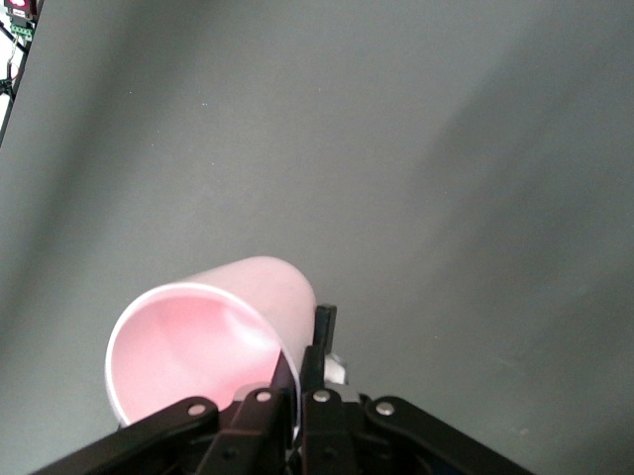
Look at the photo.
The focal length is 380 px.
The distance between the camera and pixel (x=23, y=150) comes out to 58 cm.
In camera coordinates, pixel (x=417, y=379) has a depth of 64 cm.
In this image, the depth of pixel (x=269, y=367) is roughly 20 cm.
Pixel (x=614, y=104) appears at a camera distance of 46 cm.
Relative to the camera, pixel (x=313, y=386) sits at a depth of 13 cm.
